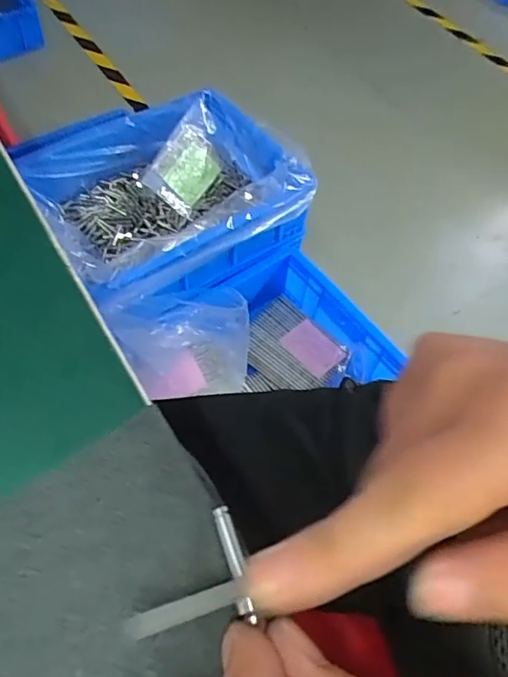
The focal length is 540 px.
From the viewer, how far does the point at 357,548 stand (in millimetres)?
127

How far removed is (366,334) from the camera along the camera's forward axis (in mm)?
815

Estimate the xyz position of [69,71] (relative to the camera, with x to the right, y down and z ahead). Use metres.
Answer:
(-0.450, -0.652, 1.319)

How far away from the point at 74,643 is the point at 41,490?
0.04 metres

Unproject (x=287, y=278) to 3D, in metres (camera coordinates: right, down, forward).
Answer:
(0.058, -0.101, 0.906)

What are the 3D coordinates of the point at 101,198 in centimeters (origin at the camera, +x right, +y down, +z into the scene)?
(-24.6, -22.7, 87.0)

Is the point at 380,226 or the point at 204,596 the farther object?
the point at 380,226

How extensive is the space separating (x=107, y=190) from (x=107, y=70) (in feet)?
1.95

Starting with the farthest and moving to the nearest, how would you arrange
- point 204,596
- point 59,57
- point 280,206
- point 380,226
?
1. point 380,226
2. point 59,57
3. point 280,206
4. point 204,596

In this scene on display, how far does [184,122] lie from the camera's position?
843mm

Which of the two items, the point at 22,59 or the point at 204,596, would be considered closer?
the point at 204,596

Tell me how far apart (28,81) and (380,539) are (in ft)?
5.11

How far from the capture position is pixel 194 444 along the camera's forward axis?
1.313ft

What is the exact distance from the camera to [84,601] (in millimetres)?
134

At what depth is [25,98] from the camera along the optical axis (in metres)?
1.40

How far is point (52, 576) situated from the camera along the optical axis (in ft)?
0.45

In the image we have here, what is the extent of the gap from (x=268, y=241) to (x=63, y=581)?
0.77m

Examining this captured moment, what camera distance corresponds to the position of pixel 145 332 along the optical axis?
0.70m

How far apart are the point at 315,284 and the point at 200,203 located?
22.7 cm

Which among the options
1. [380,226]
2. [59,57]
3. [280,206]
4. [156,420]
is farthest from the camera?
[380,226]

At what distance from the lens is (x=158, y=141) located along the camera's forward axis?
88.7cm

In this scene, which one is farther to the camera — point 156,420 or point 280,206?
point 280,206

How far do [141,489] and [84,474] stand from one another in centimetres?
1.6
